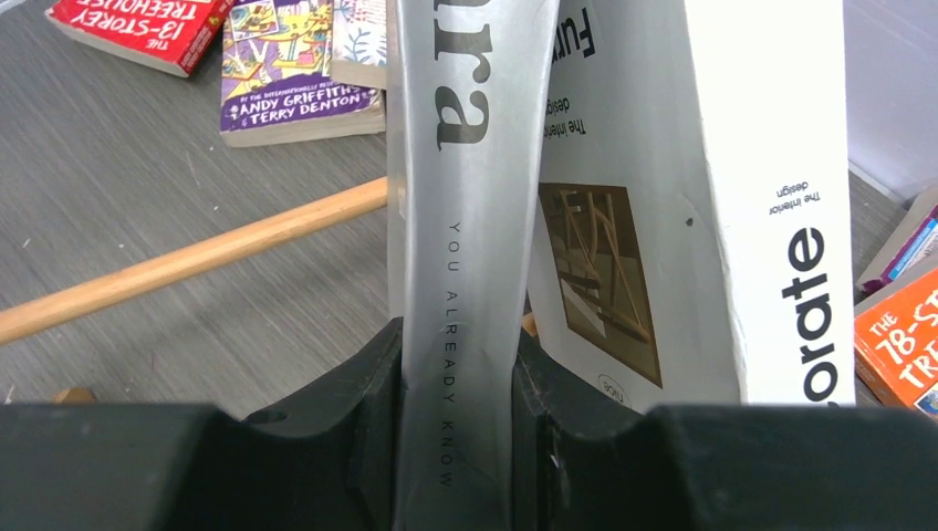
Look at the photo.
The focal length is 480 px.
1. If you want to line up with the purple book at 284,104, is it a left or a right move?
Left
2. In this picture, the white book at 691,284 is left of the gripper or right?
Right
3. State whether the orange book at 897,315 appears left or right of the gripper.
Right
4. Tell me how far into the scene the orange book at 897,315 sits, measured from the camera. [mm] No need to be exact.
330 mm
